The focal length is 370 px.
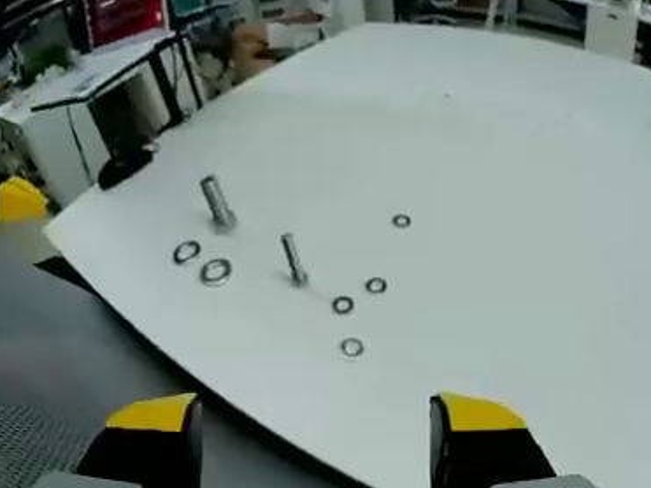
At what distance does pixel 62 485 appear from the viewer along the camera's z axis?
0.049m

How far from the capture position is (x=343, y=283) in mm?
345

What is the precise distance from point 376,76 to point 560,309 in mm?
614

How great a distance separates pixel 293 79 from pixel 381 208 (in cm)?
51.5

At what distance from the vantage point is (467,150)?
1.559 ft

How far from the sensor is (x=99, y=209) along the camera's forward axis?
1.720ft

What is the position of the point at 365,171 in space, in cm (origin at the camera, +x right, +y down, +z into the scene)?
(5.3, -9.4, 47.1)

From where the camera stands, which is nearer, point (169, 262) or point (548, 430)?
point (548, 430)

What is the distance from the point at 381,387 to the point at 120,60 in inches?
30.29

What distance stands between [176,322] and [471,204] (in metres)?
0.339

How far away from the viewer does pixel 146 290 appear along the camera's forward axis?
14.81 inches

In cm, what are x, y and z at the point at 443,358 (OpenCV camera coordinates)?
(9.4, 9.1, 27.4)

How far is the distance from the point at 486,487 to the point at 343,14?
387.8 centimetres

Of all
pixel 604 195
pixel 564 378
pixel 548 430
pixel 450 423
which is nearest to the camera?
pixel 450 423

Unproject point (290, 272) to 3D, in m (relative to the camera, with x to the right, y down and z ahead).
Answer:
(-0.034, 0.029, 0.366)

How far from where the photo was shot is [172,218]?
46.6cm

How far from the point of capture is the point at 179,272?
1.276 feet

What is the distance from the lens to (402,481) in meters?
0.209

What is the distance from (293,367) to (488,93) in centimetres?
58.9

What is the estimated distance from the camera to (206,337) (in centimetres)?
32.2

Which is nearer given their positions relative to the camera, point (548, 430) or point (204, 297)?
point (548, 430)

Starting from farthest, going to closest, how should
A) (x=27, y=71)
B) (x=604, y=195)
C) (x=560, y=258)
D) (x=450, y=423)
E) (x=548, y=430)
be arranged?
(x=27, y=71) → (x=604, y=195) → (x=560, y=258) → (x=548, y=430) → (x=450, y=423)

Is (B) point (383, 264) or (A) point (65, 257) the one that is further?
(A) point (65, 257)
